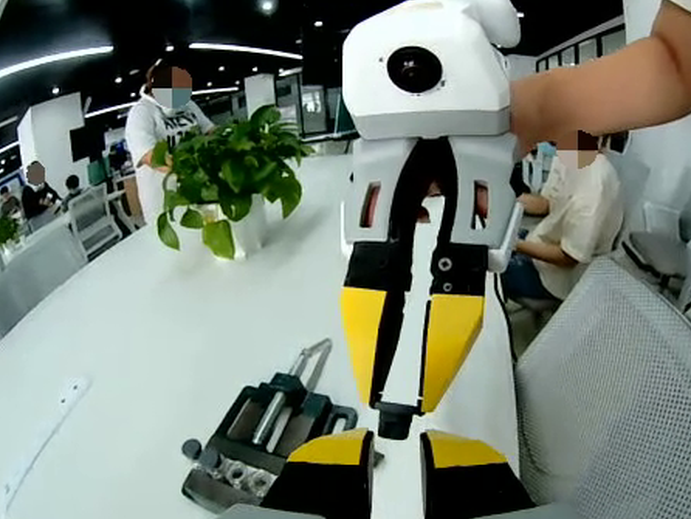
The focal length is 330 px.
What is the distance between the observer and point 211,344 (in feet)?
1.438

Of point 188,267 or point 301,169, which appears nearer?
point 188,267

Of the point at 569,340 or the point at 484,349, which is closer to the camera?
the point at 569,340

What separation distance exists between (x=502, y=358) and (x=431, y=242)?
0.330 meters

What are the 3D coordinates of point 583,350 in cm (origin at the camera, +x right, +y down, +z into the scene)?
(21.5, 8.0, 23.3)

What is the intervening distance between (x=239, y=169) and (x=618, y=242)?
1.224 m

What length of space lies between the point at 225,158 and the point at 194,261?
0.263 m

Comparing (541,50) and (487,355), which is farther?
(541,50)

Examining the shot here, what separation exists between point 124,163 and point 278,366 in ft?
17.388

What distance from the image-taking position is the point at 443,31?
0.102 metres

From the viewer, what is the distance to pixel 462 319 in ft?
0.376

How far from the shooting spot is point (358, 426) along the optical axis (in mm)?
292

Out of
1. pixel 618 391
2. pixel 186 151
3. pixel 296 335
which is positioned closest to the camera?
pixel 618 391

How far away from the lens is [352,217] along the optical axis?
6.14 inches

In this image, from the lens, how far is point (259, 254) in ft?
2.258

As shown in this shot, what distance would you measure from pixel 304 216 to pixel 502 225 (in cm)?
78.6

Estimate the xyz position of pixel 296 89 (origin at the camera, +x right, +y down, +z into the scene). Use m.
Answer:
(-1.017, -3.258, 5.659)

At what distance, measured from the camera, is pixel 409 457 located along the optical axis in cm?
25.2

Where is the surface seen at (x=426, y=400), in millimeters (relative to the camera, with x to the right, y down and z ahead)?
(30, 53, 113)

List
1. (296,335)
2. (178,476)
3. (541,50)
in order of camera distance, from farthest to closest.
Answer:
(541,50), (296,335), (178,476)

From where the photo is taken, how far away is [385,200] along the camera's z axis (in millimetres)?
152

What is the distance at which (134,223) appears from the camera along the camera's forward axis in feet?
10.862

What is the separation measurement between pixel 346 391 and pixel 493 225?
0.889 ft
